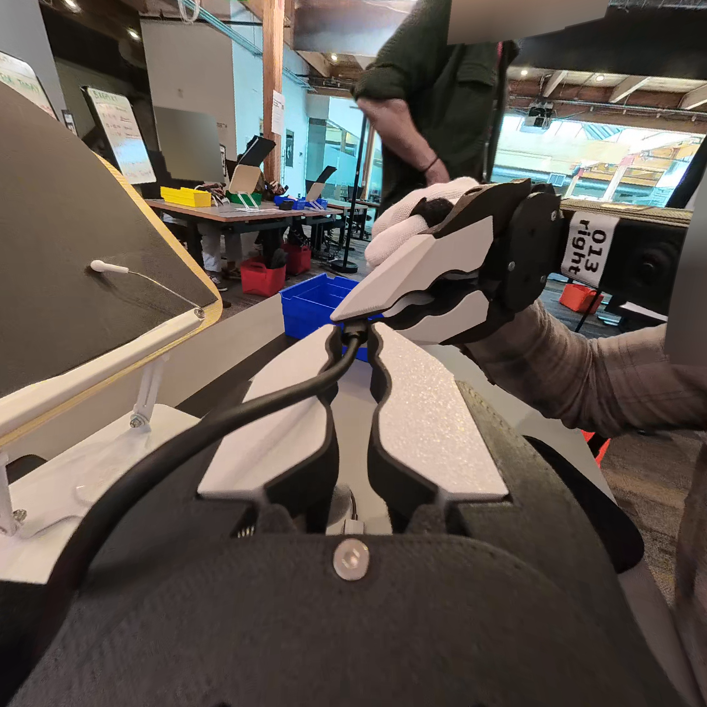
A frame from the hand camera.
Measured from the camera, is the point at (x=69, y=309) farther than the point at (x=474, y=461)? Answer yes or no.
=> Yes
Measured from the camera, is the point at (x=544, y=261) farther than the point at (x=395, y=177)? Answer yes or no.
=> No
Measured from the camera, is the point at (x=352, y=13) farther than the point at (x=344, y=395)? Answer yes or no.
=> Yes
